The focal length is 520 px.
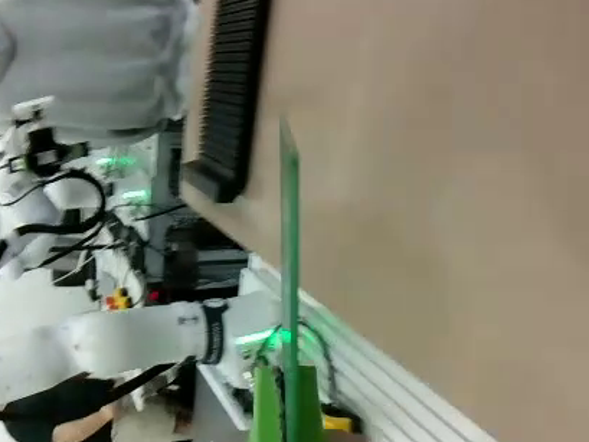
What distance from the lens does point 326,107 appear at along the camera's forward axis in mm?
587

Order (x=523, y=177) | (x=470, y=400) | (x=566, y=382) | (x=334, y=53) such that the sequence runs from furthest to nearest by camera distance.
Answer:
(x=334, y=53)
(x=470, y=400)
(x=523, y=177)
(x=566, y=382)

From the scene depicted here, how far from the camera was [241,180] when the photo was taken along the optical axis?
0.762 m

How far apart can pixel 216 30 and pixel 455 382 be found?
0.680 metres

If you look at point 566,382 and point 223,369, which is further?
point 223,369

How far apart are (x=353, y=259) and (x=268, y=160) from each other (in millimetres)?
233

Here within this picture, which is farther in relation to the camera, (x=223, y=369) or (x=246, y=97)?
(x=223, y=369)

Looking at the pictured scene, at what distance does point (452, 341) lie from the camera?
41.5 cm

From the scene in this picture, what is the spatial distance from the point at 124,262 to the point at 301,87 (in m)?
1.777

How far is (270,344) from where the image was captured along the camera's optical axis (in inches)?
37.61

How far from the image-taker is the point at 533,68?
0.343 meters

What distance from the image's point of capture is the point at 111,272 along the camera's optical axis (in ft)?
8.273

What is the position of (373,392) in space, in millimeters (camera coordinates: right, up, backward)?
(122, -257, -748)

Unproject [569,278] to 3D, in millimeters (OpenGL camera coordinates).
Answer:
(189, -37, -319)

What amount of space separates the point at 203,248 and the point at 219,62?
1520 millimetres

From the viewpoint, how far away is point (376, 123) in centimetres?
50.8

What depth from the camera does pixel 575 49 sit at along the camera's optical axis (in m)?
0.310

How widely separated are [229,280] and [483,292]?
6.371 feet

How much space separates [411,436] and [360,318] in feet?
0.854

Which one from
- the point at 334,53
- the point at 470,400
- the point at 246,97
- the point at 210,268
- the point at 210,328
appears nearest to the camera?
the point at 470,400

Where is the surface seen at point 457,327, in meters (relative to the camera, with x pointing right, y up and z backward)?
(0.136, -0.087, -0.411)

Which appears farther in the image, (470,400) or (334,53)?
(334,53)

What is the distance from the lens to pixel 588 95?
0.304 meters
